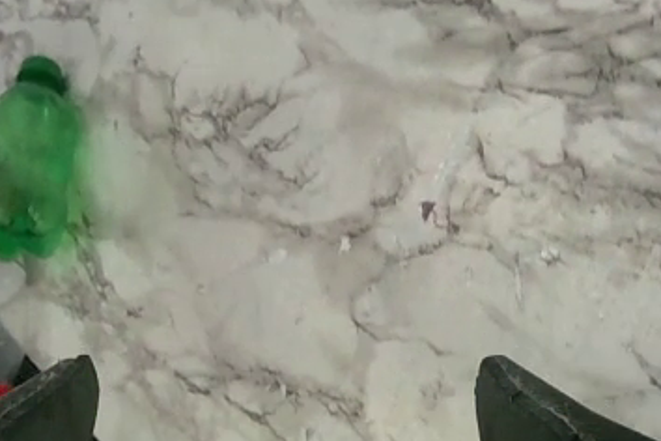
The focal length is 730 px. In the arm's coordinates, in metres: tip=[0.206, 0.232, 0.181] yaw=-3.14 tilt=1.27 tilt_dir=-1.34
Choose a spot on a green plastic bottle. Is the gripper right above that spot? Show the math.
Green plastic bottle: at (21, 206)
Where the gripper would land: (561, 439)
Error right in the image ≈ -0.299 m
Error up in the image ≈ 0.158 m
Image right, in the arm's axes = (cos(yaw), sin(yaw)) = (cos(-3.14), sin(-3.14)) = (-1.000, -0.002)
Image up, in the arm's axes = (-sin(yaw), cos(yaw)) = (0.002, -1.000)
Move = error right × image right + error up × image up = -0.299 × (-1.000, -0.002) + 0.158 × (0.002, -1.000) = (0.299, -0.157) m
Target = tip + move = (0.206, 0.232) + (0.299, -0.157) = (0.505, 0.075) m
Length of the move = √(0.299² + (-0.157)²) = 0.338 m
Lined up (within 0.02 m)? 0.338 ≥ 0.02, so no
